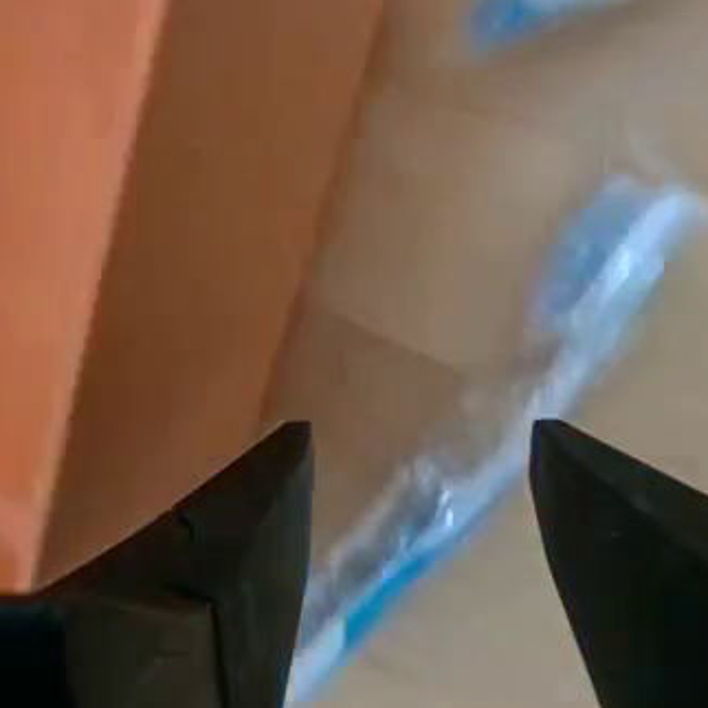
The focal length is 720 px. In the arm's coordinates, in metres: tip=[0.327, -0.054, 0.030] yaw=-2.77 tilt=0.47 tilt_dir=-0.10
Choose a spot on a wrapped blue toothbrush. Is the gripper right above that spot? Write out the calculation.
Wrapped blue toothbrush: at (546, 377)
Spot straight below the gripper: (477, 399)
Error right in the picture ~ 0.013 m
Error up in the picture ~ 0.006 m
Picture right, in the arm's axes = (cos(yaw), sin(yaw)) = (cos(-2.77), sin(-2.77)) = (-0.932, -0.363)
Picture up, in the arm's axes = (-sin(yaw), cos(yaw)) = (0.363, -0.932)
Move = error right * picture right + error up * picture up = 0.013 * (-0.932, -0.363) + 0.006 * (0.363, -0.932) = (-0.010, -0.010) m
Goal = tip + move = (0.327, -0.054) + (-0.010, -0.010) = (0.317, -0.064) m
Length of the move = sqrt((-0.010)**2 + (-0.010)**2) = 0.014 m
Lined up (within 0.02 m)? 0.014 < 0.02, so yes
